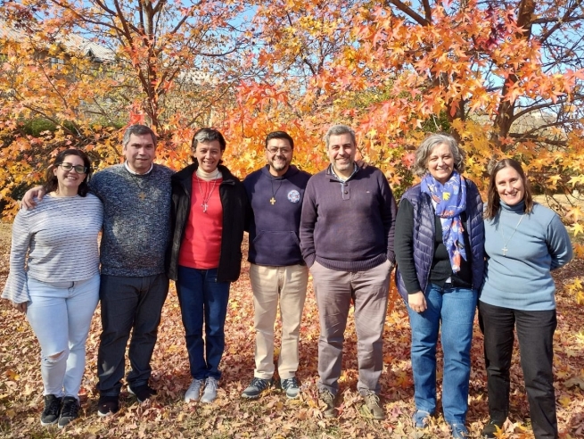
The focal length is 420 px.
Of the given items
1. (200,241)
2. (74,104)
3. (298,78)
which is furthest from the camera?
(298,78)

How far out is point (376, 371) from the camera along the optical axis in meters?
3.30

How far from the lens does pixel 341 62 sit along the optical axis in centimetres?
425

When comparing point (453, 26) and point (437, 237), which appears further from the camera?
point (453, 26)

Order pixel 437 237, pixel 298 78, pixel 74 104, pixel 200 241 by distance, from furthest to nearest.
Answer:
pixel 298 78 > pixel 74 104 > pixel 200 241 > pixel 437 237

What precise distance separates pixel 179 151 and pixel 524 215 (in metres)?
3.85

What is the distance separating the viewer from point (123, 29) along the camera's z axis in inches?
271

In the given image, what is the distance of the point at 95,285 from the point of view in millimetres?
3164

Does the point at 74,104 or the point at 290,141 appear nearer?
the point at 290,141

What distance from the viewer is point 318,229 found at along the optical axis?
320cm

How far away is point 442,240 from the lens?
277 cm

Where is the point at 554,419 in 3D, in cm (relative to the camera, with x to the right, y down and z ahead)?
(167, 128, 268)

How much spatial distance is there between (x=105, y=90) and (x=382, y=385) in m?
6.07

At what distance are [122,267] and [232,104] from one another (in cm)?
482

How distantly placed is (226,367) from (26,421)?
5.61 feet

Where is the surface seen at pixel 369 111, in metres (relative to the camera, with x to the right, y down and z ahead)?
(0.71, -1.00, 3.87)

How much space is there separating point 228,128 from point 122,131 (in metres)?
2.26

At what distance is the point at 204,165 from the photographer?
335 centimetres

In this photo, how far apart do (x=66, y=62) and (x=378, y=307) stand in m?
6.42

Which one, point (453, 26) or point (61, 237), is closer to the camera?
point (61, 237)

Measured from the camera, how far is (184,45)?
6.70 meters

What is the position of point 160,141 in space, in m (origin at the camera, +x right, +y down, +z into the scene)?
(-1.70, -1.01, 5.46)

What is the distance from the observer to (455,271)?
8.98 feet
